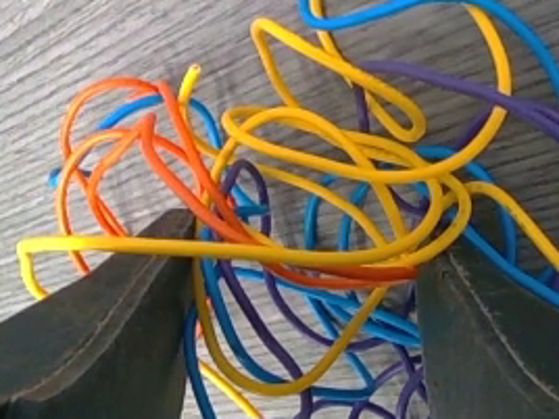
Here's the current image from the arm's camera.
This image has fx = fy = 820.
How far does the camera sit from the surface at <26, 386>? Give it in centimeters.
7.5 cm.

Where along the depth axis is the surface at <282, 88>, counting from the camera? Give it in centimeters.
15.6 cm.

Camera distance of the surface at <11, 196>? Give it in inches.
8.7 in.

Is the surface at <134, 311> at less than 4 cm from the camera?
No.

